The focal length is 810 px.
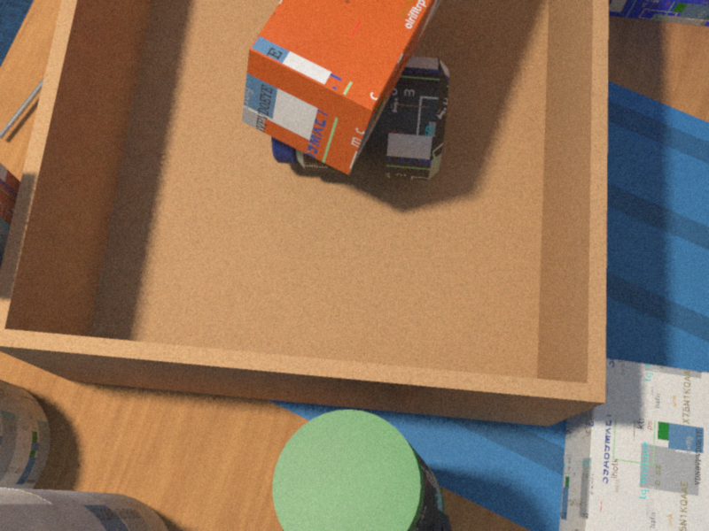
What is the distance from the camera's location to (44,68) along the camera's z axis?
1.873 feet

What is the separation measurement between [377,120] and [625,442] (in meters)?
0.228

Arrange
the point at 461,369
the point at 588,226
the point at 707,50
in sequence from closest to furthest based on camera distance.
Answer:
the point at 588,226
the point at 461,369
the point at 707,50

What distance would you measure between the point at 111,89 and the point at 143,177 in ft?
0.202

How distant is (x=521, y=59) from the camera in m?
0.568

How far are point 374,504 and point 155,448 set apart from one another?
215 millimetres

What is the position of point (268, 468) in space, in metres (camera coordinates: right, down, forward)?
(-0.052, 0.124, 0.493)

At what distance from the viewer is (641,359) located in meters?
0.511

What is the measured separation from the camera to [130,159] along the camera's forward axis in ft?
1.796

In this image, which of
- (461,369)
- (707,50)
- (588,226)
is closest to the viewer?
(588,226)

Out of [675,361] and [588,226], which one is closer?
[588,226]

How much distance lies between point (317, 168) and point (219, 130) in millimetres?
88

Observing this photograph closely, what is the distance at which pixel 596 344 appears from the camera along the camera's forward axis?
392 millimetres

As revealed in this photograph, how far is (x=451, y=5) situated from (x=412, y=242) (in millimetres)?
181

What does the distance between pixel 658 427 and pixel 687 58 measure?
0.277 meters

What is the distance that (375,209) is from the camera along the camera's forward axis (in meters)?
0.537

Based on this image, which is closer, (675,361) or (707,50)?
(675,361)

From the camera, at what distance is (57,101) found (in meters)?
0.433

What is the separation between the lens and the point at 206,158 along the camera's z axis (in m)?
0.547

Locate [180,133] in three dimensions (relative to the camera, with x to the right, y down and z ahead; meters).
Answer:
(-0.119, -0.090, 0.553)

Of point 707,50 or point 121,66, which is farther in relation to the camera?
point 707,50

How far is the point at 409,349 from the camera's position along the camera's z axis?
0.510 m

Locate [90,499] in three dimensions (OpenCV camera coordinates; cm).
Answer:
(-13.0, 11.6, 40.0)
